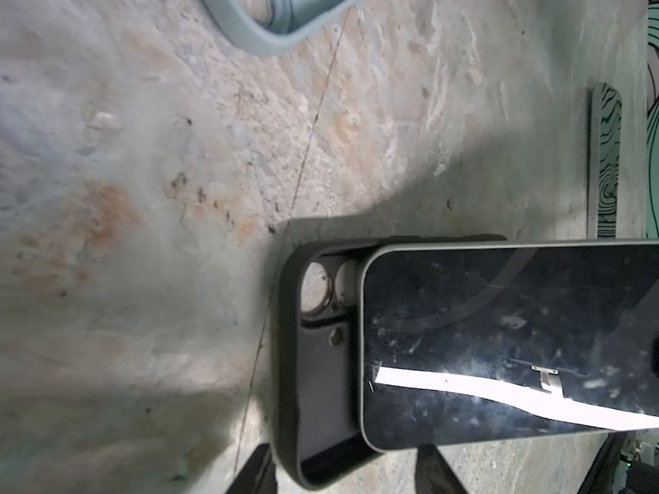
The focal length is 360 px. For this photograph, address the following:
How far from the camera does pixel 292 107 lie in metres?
0.115

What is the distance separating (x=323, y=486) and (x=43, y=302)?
0.297ft

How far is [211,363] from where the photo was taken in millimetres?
99

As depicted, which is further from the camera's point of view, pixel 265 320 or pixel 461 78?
pixel 461 78

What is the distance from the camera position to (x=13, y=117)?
0.242 ft

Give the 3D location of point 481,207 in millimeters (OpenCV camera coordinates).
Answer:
(83, -20, 194)

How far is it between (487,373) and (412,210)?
68 millimetres

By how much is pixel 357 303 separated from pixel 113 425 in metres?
0.071

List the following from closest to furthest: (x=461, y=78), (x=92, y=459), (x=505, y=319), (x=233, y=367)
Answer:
(x=92, y=459) → (x=233, y=367) → (x=505, y=319) → (x=461, y=78)

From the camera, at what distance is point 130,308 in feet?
0.285

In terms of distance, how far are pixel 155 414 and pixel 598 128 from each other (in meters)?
0.385

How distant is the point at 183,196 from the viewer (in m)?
0.094

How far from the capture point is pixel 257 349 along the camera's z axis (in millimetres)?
108

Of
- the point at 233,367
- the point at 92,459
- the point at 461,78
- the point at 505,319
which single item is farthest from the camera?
the point at 461,78

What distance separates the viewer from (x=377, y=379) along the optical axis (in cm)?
11.9

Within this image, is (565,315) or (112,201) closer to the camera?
(112,201)

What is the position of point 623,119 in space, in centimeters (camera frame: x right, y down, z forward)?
(34.1, -13.7, 40.6)

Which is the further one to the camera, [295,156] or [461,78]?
[461,78]

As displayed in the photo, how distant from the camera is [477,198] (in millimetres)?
192

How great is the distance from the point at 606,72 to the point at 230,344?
43.6 cm

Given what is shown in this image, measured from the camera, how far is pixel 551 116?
25.9 centimetres

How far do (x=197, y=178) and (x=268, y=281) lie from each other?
0.112 ft

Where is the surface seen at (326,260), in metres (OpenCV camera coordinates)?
(-0.001, 0.005, 0.124)
